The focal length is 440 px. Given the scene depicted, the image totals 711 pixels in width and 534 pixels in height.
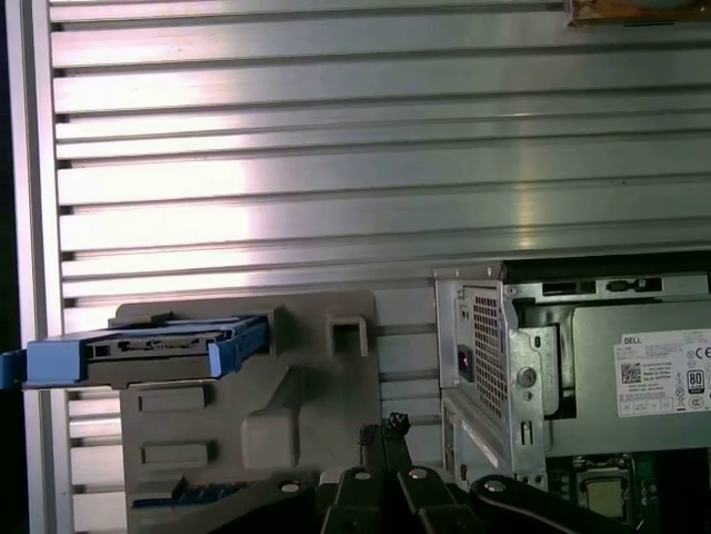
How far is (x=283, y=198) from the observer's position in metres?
0.380

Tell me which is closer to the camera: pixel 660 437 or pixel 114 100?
pixel 660 437

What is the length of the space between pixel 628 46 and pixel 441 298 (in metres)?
0.281

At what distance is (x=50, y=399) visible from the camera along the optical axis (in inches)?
14.71

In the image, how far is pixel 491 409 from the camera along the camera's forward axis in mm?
283

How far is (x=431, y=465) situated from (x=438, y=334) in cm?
11.4

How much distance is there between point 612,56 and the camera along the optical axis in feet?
1.267

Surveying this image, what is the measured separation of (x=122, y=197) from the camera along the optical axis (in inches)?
14.86

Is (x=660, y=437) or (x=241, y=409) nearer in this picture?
(x=660, y=437)

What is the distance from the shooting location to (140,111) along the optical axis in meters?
0.378

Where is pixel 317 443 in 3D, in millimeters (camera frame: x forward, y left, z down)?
(371, 33, 145)

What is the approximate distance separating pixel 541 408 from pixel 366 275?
0.199 m

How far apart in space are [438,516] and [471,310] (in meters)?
0.238

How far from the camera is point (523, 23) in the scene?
384 mm

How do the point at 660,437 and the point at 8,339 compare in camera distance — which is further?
the point at 8,339

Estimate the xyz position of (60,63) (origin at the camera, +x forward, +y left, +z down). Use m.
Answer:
(0.377, 0.256, -0.180)

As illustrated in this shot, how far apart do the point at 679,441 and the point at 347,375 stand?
22.9 centimetres

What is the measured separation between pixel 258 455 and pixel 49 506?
0.898ft

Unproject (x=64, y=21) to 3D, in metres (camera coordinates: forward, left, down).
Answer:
(0.378, 0.253, -0.217)

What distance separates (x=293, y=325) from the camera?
1.222 ft

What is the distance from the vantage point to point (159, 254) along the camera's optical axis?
0.377m
